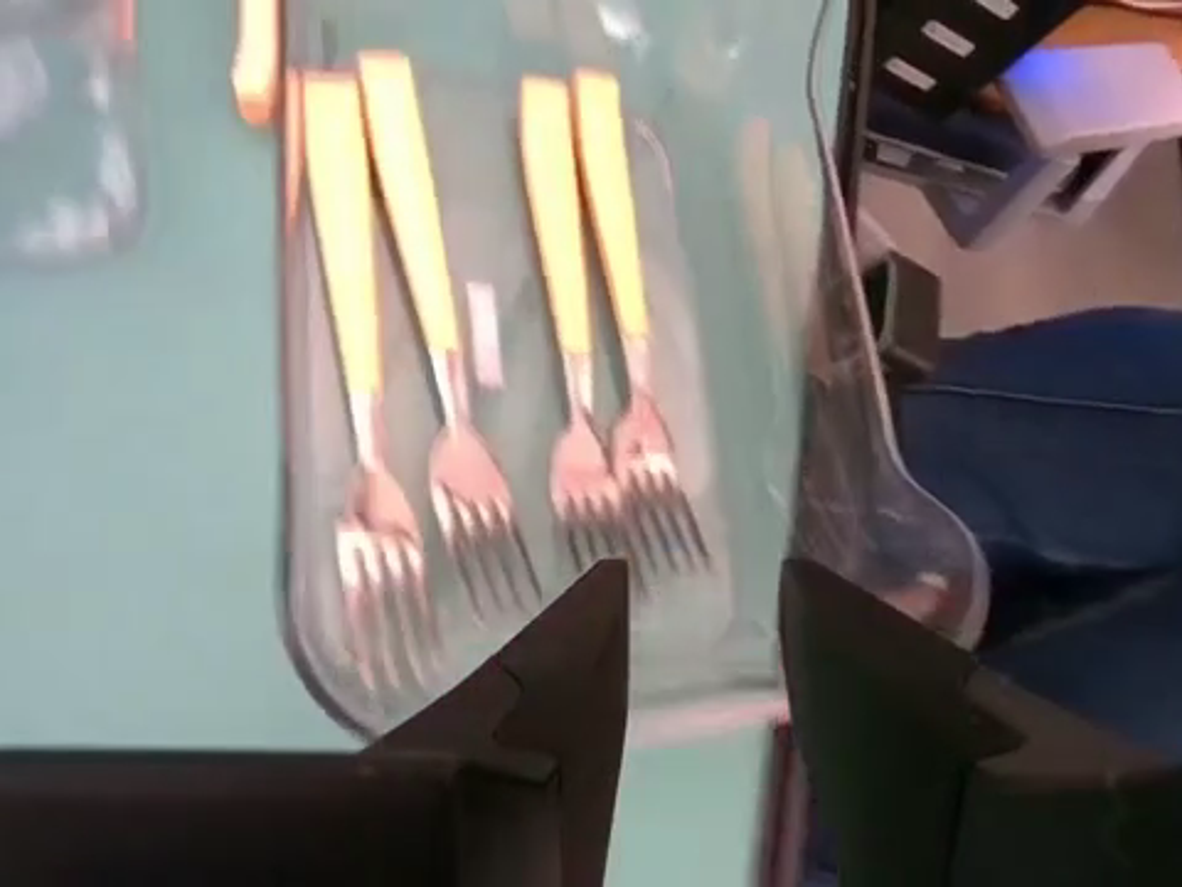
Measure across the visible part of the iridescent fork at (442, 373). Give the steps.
Actual size ≈ 19.7 cm
Edge pixels: (364, 52), (500, 607)
Apparent size = √((500 - 364)² + (607 - 52)²) = 571 px
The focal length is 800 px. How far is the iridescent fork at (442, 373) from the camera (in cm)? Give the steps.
Depth = focal length × actual size / apparent size = 800 × 19.7 / 571 = 27.6 cm
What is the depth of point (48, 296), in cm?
23.1
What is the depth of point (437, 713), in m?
0.064
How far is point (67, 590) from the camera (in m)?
0.215
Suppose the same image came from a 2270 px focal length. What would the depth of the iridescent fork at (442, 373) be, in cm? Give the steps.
Depth = focal length × actual size / apparent size = 2270 × 19.7 / 571 = 78.3 cm
